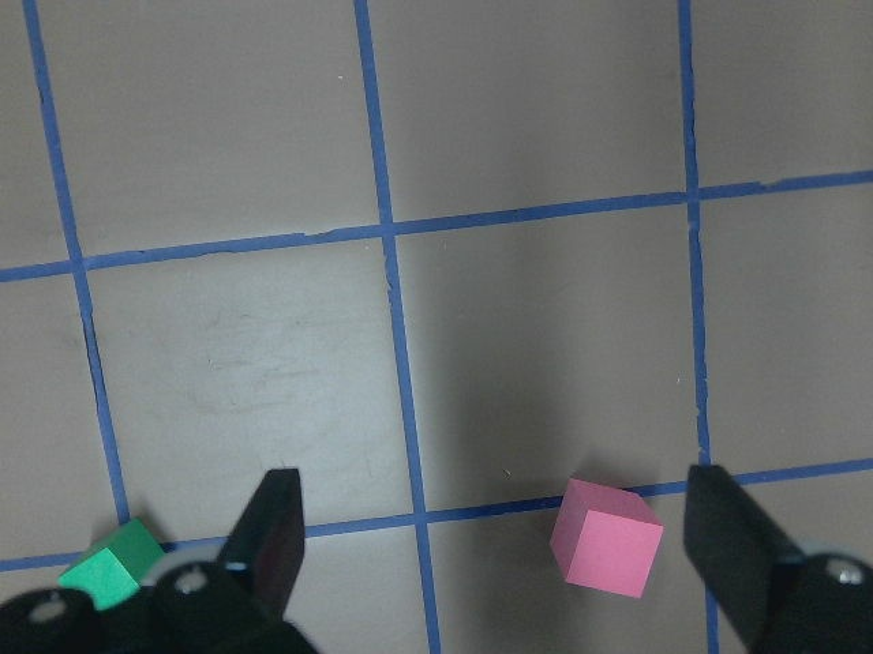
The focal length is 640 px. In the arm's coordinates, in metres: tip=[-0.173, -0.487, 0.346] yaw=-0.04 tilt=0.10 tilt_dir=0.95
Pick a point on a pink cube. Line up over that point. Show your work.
Pink cube: pixel (607, 532)
Where the gripper would land: (448, 319)
Gap right in the picture ~ 0.113 m
Gap up in the picture ~ -0.155 m
Picture right, in the arm's axes = (cos(yaw), sin(yaw)) = (cos(-0.04), sin(-0.04)) = (0.999, -0.040)
Picture up, in the arm's axes = (-sin(yaw), cos(yaw)) = (0.040, 0.999)
Move = gap right * picture right + gap up * picture up = 0.113 * (0.999, -0.040) + (-0.155) * (0.040, 0.999) = (0.107, -0.159) m
New position = tip + move = (-0.173, -0.487) + (0.107, -0.159) = (-0.066, -0.646) m
Length of the move = sqrt(0.107**2 + (-0.159)**2) = 0.192 m
Lined up to begin with (within 0.02 m)? 0.192 >= 0.02, so no
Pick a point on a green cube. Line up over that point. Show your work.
Green cube: pixel (111, 571)
Where the gripper would land: (448, 319)
Gap right in the picture ~ -0.256 m
Gap up in the picture ~ -0.177 m
Picture right, in the arm's axes = (cos(yaw), sin(yaw)) = (cos(-0.04), sin(-0.04)) = (0.999, -0.040)
Picture up, in the arm's axes = (-sin(yaw), cos(yaw)) = (0.040, 0.999)
Move = gap right * picture right + gap up * picture up = -0.256 * (0.999, -0.040) + (-0.177) * (0.040, 0.999) = (-0.263, -0.167) m
New position = tip + move = (-0.173, -0.487) + (-0.263, -0.167) = (-0.436, -0.654) m
Length of the move = sqrt((-0.263)**2 + (-0.167)**2) = 0.312 m
Lined up to begin with (within 0.02 m)? 0.312 >= 0.02, so no
